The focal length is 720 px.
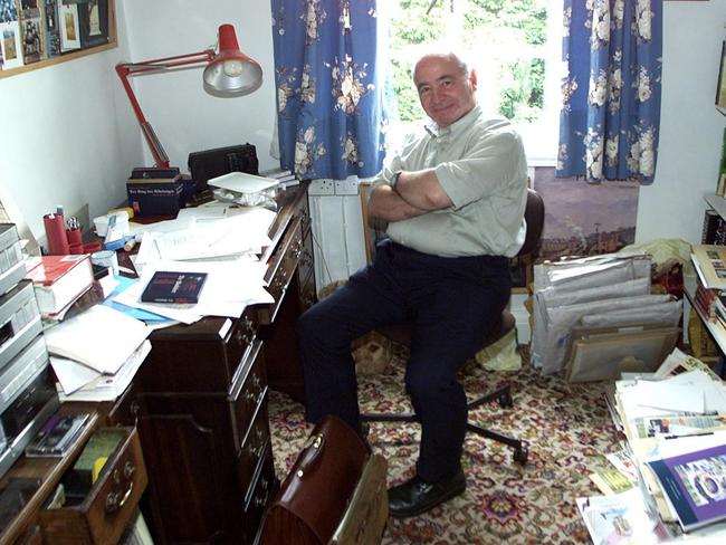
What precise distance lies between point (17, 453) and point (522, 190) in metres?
1.58

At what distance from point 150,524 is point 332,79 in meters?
1.72

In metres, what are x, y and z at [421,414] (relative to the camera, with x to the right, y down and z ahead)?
(0.17, 0.42, 2.09)

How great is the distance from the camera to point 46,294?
4.69 ft

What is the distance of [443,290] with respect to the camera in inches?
86.7

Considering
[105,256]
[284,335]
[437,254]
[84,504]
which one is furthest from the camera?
[284,335]

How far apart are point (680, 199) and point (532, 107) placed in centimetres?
70

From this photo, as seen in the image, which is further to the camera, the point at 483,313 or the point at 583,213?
the point at 583,213

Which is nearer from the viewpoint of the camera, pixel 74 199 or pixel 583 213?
pixel 74 199

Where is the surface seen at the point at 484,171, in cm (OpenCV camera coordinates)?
(35, -29, 209)

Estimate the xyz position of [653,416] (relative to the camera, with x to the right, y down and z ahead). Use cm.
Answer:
(90, 45, 222)

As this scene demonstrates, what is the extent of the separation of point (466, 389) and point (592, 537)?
90 centimetres

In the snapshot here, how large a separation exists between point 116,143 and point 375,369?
4.38 ft

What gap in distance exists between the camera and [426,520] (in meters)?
2.13

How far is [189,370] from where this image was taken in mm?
1636

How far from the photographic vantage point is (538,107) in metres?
2.97

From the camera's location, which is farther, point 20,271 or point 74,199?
point 74,199

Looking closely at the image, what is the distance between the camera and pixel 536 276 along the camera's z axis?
2.86 metres

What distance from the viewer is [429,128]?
2.39 metres

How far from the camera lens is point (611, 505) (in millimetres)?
2072

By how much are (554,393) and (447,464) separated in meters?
0.79

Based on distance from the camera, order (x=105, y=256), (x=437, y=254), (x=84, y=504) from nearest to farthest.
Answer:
1. (x=84, y=504)
2. (x=105, y=256)
3. (x=437, y=254)

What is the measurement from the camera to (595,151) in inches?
105
